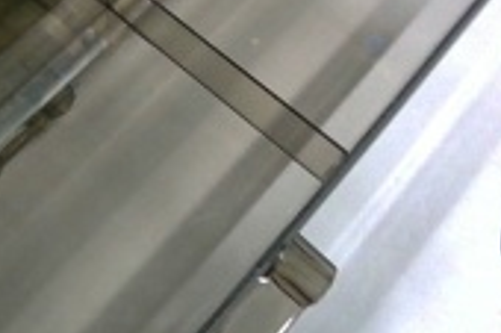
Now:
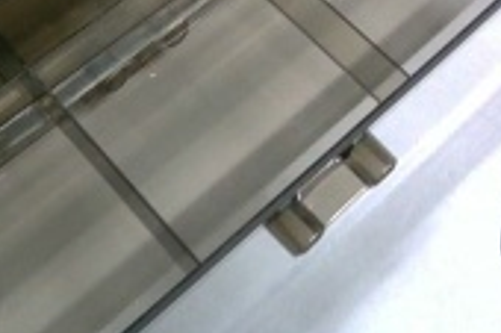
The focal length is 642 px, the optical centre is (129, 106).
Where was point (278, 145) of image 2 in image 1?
[202, 223]
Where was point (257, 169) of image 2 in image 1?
[179, 257]
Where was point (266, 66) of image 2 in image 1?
[180, 122]
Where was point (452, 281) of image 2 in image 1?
out of view
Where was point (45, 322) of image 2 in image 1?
out of view
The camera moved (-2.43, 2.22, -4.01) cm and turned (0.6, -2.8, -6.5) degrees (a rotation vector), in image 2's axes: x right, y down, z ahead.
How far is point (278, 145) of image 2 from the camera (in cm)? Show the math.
In image 1: (202, 223)
Lens distortion: small
With the camera's turn undone = (202, 223) rotated by (-0.6, 2.8, 6.5) degrees = (220, 240)
Parallax in y = 240 - 145 = 95 px
Pixels from centre = 240 - 106 = 134 px
Depth = (focal length * move down - pixels from centre * move ahead) / parallax = (642 * 2.22 - 134 * (-4.01)) / 95 = (1425.24 - (-537.34)) / 95 = 1962.58 / 95 = 20.7 cm
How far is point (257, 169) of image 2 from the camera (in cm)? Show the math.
In image 1: (179, 257)
Lens distortion: small
With the camera's turn undone = (179, 257) rotated by (-0.6, 2.8, 6.5) degrees = (193, 271)
Parallax in y = 271 - 169 = 102 px
Pixels from centre = 271 - 106 = 165 px
Depth = (focal length * move down - pixels from centre * move ahead) / parallax = (642 * 2.22 - 165 * (-4.01)) / 102 = (1425.24 - (-661.65)) / 102 = 2086.89 / 102 = 20.5 cm
